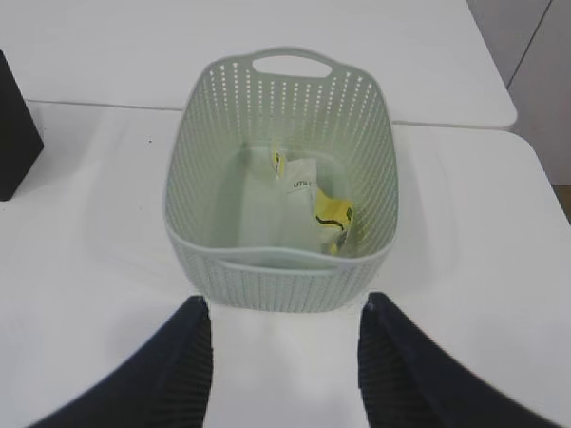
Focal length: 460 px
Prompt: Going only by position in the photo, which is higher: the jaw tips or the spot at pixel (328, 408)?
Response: the jaw tips

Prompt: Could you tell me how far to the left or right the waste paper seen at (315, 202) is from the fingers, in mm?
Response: 32 millimeters to the right

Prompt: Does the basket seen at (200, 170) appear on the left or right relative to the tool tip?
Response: left

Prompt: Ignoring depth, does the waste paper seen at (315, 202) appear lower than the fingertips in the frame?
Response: no

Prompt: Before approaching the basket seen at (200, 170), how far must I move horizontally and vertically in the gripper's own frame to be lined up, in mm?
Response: 61 millimeters to the left, 51 millimeters down

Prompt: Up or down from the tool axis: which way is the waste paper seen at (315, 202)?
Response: down

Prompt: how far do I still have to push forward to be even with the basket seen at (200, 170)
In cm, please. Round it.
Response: 25 centimeters

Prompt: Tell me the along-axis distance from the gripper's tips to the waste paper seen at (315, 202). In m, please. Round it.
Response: 0.26 meters

